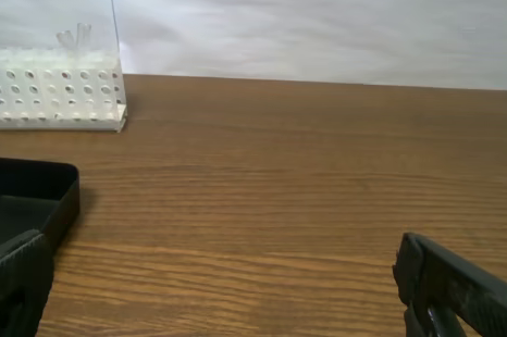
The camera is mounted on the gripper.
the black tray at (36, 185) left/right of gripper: left
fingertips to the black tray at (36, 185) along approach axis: 209 mm
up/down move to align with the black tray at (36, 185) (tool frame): down 125 mm
